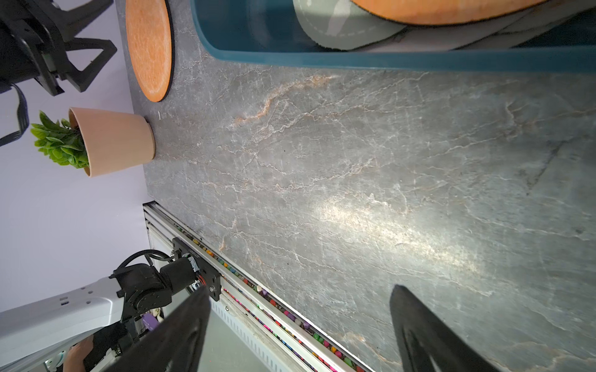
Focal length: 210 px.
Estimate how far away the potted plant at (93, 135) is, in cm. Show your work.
True size ≈ 12.7 cm
Edge pixels: (90, 176), (95, 109)
Size in pixels = √((95 - 90)² + (176 - 109)²) = 67 px
Distance = focal length · true size / size in pixels = 210 · 12.7 / 67 = 39.8 cm
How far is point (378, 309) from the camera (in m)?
0.223
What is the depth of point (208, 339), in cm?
53.8
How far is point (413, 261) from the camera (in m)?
0.190
